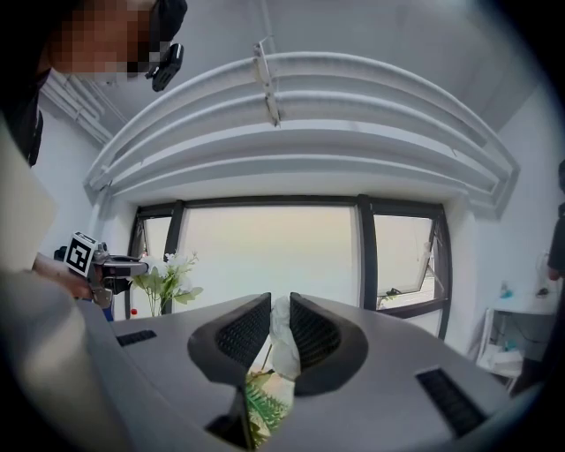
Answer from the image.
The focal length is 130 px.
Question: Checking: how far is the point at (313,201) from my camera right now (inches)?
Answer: 37.8

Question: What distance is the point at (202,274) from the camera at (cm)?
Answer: 99.0

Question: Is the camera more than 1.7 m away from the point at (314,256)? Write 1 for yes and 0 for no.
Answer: 0

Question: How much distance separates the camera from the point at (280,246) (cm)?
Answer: 96.8

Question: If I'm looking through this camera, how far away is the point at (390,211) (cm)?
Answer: 85.9

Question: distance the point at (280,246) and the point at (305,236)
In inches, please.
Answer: 8.0

